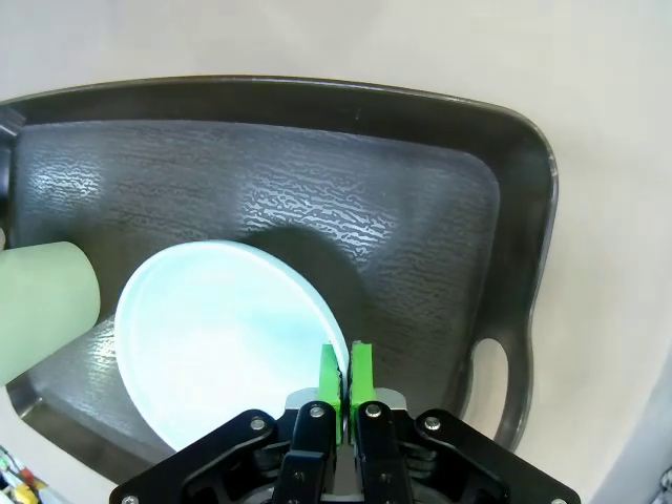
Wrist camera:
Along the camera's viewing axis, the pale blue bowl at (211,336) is 15.8 cm out.
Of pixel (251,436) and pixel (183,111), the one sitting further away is pixel (183,111).
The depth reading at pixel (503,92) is 15.7 cm.
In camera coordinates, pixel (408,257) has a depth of 18.0 cm.
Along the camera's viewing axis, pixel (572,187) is 16.0 cm out.
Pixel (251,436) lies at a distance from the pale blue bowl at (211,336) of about 7.4 cm.
